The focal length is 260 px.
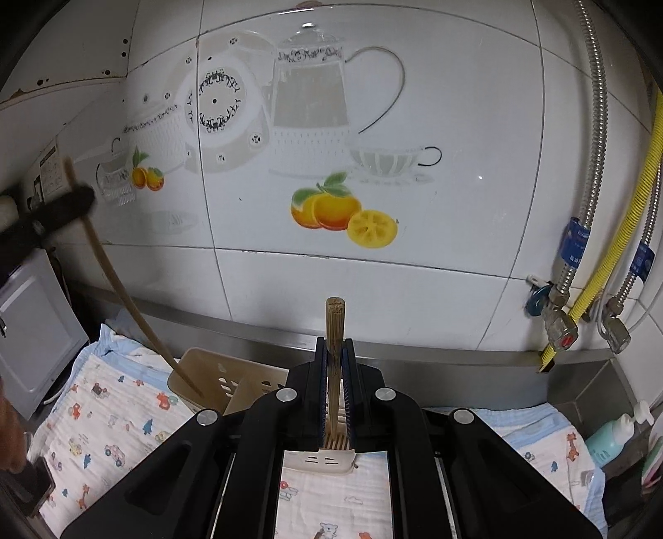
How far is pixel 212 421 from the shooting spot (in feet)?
0.20

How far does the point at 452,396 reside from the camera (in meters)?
0.31

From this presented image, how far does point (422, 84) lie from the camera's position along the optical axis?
15.0cm

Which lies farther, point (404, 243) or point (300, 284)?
point (300, 284)

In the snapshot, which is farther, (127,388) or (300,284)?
(127,388)

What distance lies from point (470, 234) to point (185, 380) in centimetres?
32.1

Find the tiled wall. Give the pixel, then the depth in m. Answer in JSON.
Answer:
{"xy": [414, 270], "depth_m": 0.244}

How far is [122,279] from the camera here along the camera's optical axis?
13.72 inches

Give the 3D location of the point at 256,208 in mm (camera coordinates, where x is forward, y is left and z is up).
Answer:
(238, 73, 73)

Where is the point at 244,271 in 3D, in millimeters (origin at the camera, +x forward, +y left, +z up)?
(283, 99, 12)

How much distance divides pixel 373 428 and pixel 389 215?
0.19 metres

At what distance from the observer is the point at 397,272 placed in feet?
0.81

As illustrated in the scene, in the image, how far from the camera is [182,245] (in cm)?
28.0

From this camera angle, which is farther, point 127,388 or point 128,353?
point 128,353

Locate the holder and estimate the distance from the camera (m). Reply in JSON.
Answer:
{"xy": [216, 382], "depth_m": 0.270}

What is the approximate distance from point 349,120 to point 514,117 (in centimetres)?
14.9

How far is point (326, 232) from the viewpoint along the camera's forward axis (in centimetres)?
24.0

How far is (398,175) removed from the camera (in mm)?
198

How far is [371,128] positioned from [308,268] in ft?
0.50

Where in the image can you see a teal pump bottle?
(613, 435)

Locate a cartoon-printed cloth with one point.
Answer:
(104, 419)
